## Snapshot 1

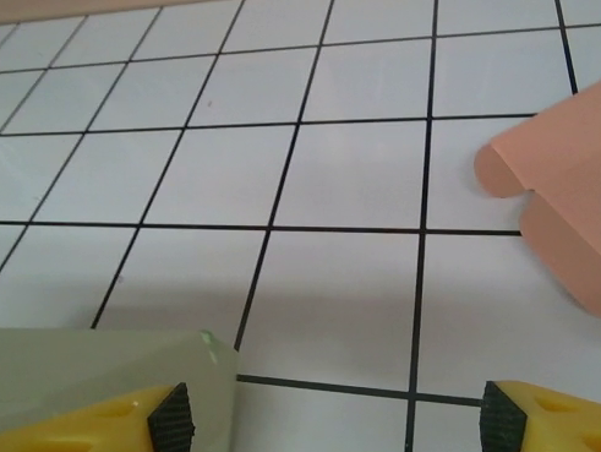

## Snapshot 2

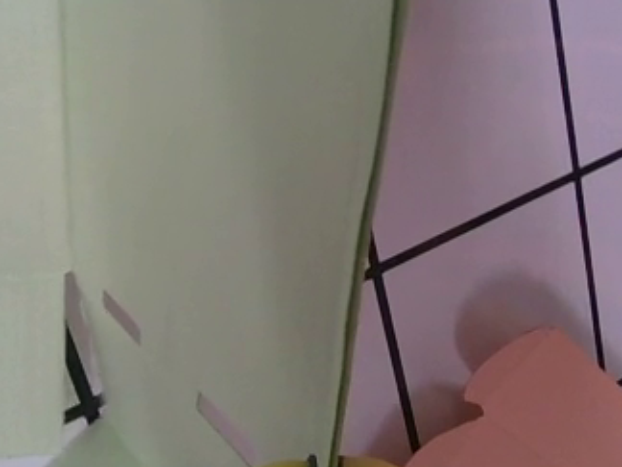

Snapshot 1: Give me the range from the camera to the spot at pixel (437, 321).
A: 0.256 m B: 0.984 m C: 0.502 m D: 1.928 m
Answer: A
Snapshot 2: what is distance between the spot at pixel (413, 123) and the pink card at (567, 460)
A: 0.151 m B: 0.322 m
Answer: A
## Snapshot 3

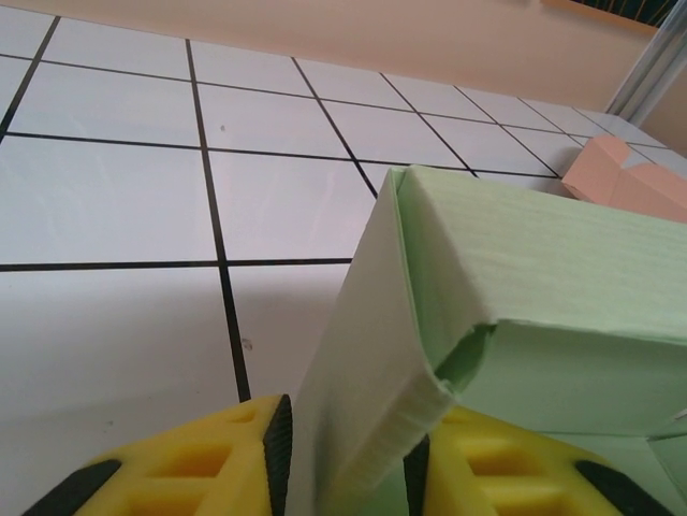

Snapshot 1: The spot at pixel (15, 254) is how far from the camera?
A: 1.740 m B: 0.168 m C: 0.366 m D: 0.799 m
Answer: C
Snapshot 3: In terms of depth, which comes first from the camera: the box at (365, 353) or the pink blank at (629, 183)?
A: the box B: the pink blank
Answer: A
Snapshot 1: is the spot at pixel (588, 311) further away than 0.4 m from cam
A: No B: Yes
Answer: A
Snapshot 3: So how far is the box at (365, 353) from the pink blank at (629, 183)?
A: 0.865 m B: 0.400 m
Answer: B
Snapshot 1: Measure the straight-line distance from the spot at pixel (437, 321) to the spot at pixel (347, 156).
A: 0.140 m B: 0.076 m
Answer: A
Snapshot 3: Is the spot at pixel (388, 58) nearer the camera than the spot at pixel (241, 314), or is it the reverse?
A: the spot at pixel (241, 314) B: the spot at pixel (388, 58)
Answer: A
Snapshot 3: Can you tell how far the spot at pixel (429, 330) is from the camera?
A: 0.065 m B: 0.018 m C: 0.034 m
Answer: A
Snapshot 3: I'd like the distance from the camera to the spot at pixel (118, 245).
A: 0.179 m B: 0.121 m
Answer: A
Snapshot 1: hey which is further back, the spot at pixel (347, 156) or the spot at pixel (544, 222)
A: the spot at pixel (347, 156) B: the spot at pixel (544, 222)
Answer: A
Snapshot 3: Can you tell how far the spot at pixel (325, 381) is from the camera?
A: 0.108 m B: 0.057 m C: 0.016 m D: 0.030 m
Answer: A
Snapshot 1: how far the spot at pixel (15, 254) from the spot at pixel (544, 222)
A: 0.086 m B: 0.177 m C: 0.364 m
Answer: C
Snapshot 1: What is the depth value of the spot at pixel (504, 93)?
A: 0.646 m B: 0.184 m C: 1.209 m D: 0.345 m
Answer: D
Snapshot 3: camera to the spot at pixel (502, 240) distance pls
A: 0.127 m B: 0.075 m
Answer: B
